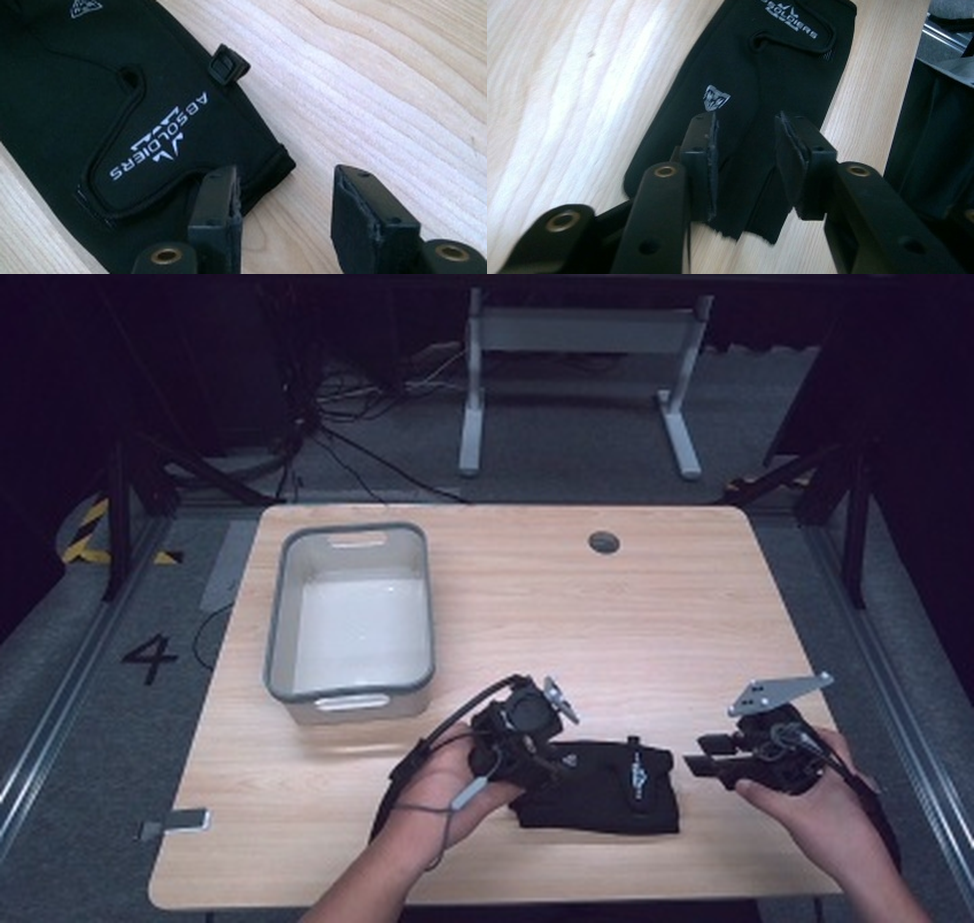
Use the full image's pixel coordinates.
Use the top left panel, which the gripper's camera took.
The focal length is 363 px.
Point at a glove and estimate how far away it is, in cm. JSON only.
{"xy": [94, 112], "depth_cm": 15.6}
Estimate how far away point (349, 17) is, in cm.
19.4
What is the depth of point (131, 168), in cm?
14.5
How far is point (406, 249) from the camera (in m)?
0.07
